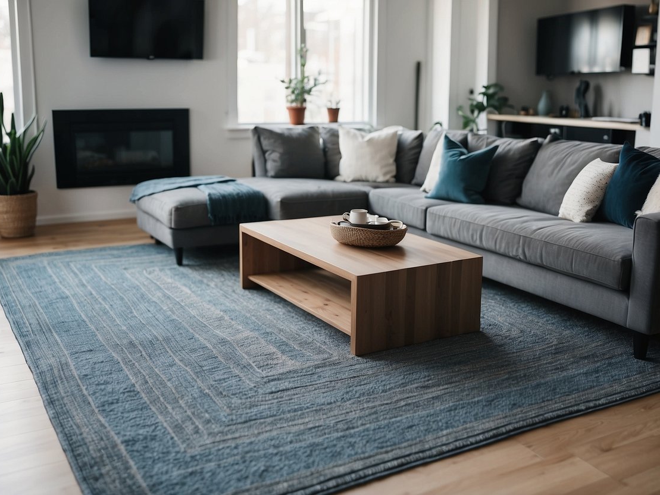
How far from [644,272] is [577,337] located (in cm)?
47

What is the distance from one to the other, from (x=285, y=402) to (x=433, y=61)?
5234 millimetres

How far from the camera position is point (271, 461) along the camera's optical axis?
2.04 meters

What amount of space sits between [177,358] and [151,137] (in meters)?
3.46

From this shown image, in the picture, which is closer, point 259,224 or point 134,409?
point 134,409

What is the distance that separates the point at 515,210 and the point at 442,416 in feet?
6.20

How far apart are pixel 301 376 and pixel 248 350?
36 centimetres

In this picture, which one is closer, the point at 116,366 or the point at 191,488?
the point at 191,488

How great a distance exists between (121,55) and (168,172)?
1027mm

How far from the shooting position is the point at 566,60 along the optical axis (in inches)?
261

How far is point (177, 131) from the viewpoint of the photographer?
597 centimetres

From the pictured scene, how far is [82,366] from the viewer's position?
274 cm

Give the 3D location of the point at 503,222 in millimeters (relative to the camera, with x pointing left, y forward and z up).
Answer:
(-888, 3603, 130)

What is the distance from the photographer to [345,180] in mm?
5191

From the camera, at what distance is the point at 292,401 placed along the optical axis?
2.43 meters

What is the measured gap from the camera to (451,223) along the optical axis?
3929 mm

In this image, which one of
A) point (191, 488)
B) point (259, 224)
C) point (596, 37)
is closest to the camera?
point (191, 488)

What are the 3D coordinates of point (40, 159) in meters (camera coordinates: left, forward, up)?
(2.26, 5.51, 0.69)

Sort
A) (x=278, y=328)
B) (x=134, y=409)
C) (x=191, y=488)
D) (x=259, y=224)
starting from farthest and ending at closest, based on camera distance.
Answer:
(x=259, y=224), (x=278, y=328), (x=134, y=409), (x=191, y=488)

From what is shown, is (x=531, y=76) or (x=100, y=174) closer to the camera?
(x=100, y=174)

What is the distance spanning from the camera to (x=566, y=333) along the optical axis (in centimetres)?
315

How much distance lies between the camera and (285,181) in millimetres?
5003

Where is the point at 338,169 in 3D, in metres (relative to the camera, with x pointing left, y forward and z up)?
(-0.07, 5.32, 0.59)
